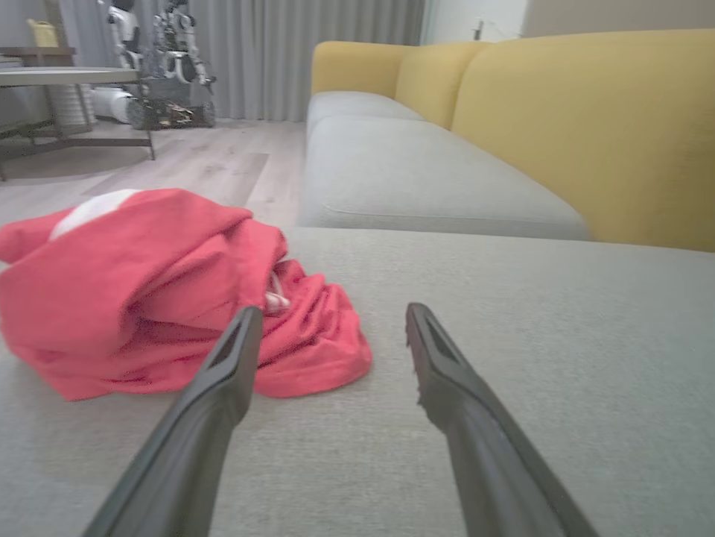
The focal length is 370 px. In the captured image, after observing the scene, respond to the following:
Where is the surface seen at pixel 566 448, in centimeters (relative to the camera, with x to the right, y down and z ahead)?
(12.8, 11.0, 22.3)

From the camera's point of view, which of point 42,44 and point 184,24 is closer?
point 42,44

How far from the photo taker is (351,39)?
3.37 meters

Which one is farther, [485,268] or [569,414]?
[485,268]

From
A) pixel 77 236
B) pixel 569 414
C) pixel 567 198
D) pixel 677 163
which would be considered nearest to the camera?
pixel 77 236

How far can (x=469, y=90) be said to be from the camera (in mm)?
1474

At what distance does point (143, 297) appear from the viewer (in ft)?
0.65

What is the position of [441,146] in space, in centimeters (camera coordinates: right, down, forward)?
(23.6, -34.4, 106.2)

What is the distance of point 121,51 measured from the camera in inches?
112.80

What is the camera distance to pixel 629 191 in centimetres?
70.6

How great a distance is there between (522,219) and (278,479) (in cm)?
64.9

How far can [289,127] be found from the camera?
3299mm

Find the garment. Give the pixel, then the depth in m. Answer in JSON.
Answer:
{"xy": [153, 291], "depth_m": 0.196}

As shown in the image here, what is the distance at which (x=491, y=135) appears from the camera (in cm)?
125.0

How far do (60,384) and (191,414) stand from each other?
0.23 metres

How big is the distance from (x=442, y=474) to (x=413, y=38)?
3937 millimetres

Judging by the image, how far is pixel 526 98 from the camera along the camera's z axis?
1070mm

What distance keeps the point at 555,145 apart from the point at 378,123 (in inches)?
24.65
